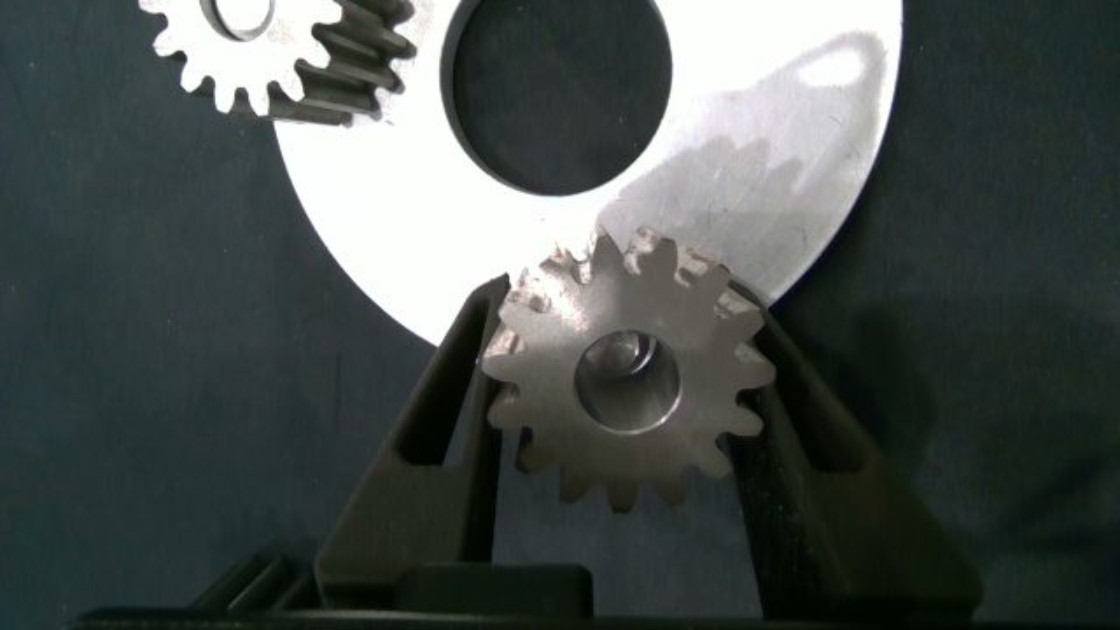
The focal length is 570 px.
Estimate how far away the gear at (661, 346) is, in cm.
8.9
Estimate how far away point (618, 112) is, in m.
0.126
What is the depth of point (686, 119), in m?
0.121
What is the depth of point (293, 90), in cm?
10.2
